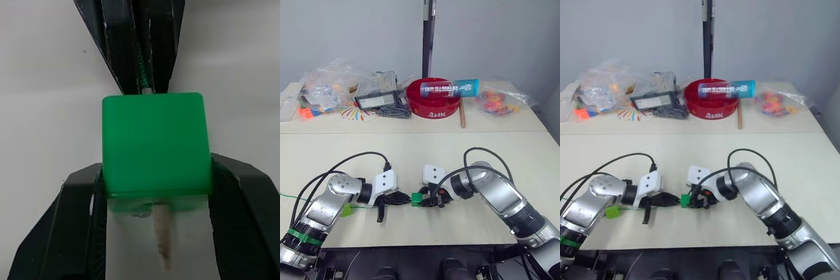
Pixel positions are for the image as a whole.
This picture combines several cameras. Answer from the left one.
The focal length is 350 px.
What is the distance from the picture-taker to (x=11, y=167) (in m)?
0.110

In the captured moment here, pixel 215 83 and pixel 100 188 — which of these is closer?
pixel 100 188

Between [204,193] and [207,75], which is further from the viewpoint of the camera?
[207,75]

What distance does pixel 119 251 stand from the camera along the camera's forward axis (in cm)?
9.5

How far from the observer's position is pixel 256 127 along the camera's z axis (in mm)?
112

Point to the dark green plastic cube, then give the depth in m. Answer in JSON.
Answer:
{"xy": [155, 143], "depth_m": 0.086}

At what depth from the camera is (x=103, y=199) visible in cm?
8.2

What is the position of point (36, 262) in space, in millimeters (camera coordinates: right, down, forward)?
(-19, 22, 61)

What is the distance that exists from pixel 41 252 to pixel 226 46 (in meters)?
0.090

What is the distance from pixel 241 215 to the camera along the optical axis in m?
0.069

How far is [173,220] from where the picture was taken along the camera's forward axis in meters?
0.099

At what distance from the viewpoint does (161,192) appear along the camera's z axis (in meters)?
0.082

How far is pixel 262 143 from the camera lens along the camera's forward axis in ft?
0.362

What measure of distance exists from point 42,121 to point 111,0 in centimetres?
4.5

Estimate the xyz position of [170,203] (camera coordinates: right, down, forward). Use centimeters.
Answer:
(0.8, 1.6, 9.0)

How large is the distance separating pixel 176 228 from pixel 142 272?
0.016 metres

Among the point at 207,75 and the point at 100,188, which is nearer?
the point at 100,188

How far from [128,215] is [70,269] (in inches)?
1.61
